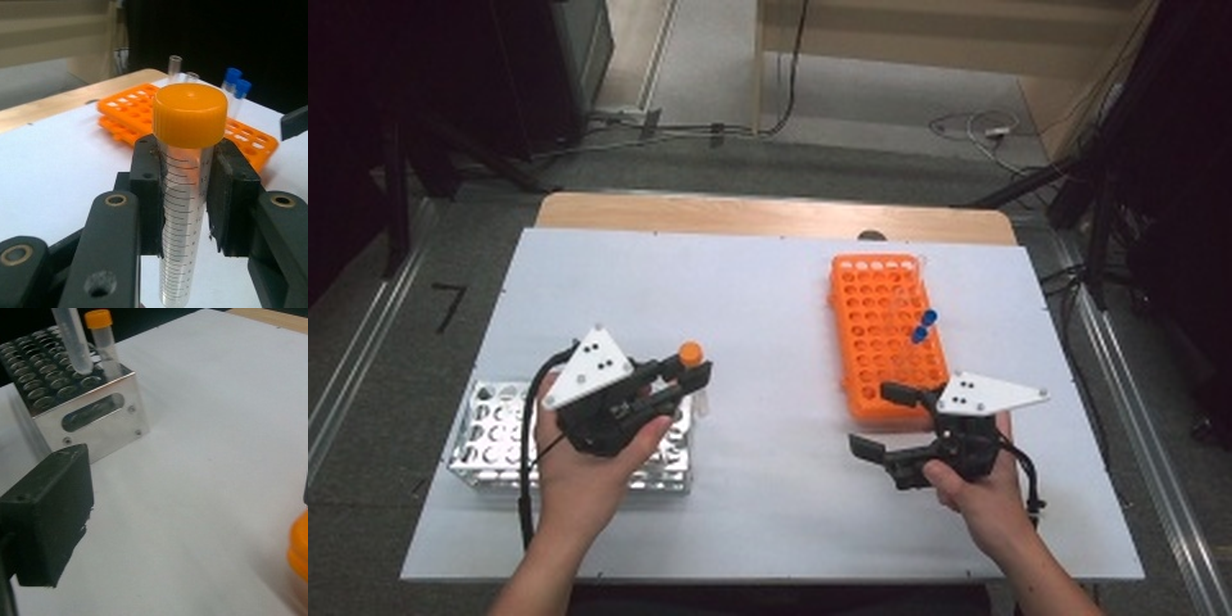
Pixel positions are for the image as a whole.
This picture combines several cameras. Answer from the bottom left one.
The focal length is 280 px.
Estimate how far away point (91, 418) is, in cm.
27.0
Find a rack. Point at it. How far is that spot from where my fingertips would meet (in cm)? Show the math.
Where the fingertips would meet: at (201, 478), depth ≈ 11.2 cm
Rack: at (94, 415), depth ≈ 27.1 cm
Ahead = object depth − fingertip depth = 27.1 − 11.2 = 15.9 cm
Right of the fingertips ≈ -9.1 cm
Down from the fingertips ≈ -5.2 cm
Total distance = √(ahead² + right² + down²) = √(15.9² + (-9.1)² + (-5.2)²) = 19.0 cm
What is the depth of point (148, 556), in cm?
21.0
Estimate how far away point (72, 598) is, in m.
0.195
